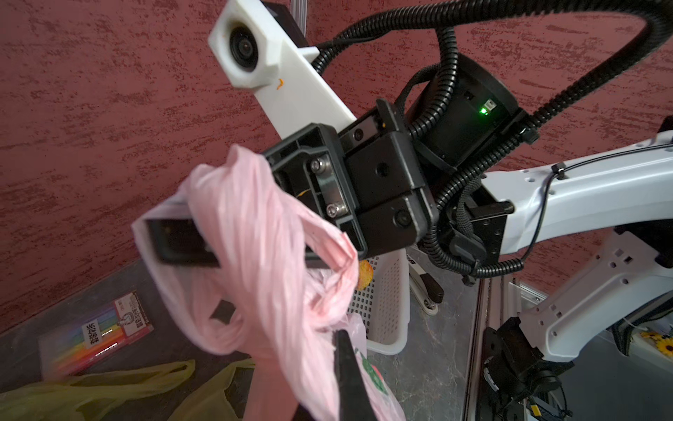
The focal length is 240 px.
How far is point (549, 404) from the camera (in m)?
0.43
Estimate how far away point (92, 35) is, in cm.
36.4
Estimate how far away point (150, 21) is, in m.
0.42
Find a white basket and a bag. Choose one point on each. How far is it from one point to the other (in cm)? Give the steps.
White basket: pixel (379, 303), depth ≈ 52.3 cm
Bag: pixel (260, 244), depth ≈ 6.2 cm
Difference across the image ≈ 22.2 cm
Depth difference = 52.3 − 6.2 = 46.1 cm
Straight-line distance = √(difference across the image² + depth difference²) = √(22.2² + 46.1²) = 51.2 cm
